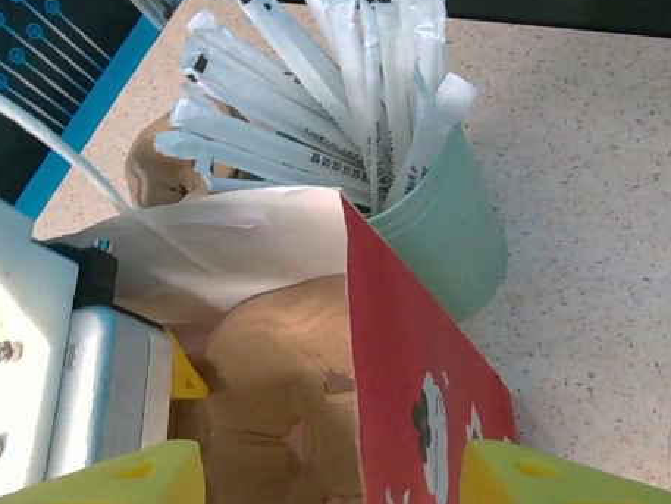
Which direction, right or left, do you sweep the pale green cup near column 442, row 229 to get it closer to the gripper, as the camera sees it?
left
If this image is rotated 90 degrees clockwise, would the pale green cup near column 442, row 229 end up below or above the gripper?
below
